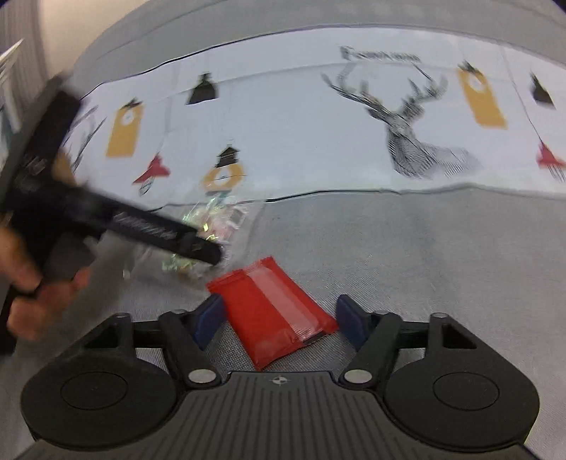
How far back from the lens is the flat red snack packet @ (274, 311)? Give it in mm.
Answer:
Around 160 mm
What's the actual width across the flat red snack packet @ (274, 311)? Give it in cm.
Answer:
Around 5.1 cm
